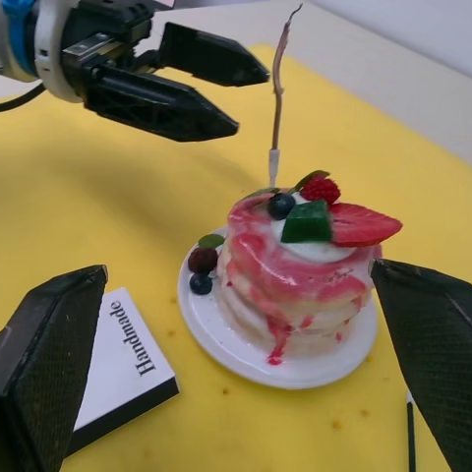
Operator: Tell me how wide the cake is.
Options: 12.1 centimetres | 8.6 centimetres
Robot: 8.6 centimetres
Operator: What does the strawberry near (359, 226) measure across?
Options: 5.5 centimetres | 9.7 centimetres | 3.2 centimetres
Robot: 3.2 centimetres
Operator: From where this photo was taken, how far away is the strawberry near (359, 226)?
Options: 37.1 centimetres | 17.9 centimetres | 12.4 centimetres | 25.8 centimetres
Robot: 17.9 centimetres
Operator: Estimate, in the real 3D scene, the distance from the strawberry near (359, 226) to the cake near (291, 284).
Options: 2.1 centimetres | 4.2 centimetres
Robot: 4.2 centimetres
